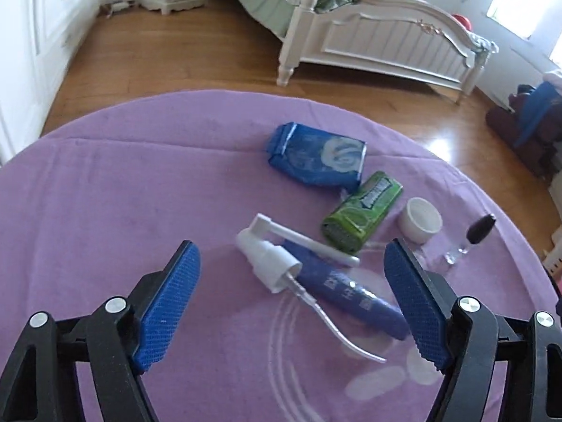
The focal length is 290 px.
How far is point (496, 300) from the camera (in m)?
0.198
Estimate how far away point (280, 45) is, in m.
2.007
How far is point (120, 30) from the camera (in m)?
1.634
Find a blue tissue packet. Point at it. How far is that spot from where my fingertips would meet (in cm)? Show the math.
Where the fingertips would meet: at (288, 250), depth ≈ 13.1 cm
Blue tissue packet: at (314, 156), depth ≈ 24.1 cm
Forward = object depth - fingertip depth = 24.1 - 13.1 = 11.0 cm
Right of the fingertips ≈ 2.1 cm
Down from the fingertips ≈ -4.8 cm
Distance = √(forward² + right² + down²) = √(11.0² + 2.1² + (-4.8)²) = 12.2 cm
